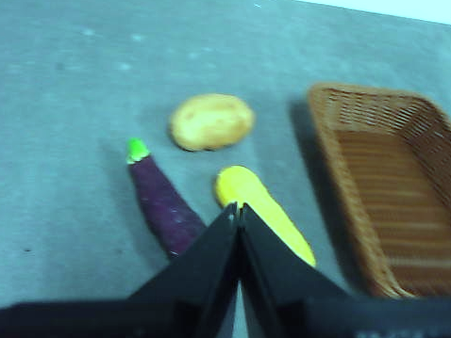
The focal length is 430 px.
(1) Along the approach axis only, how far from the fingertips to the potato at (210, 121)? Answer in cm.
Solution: Around 31 cm.
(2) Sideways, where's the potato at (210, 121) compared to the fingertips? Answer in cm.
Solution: 3 cm left.
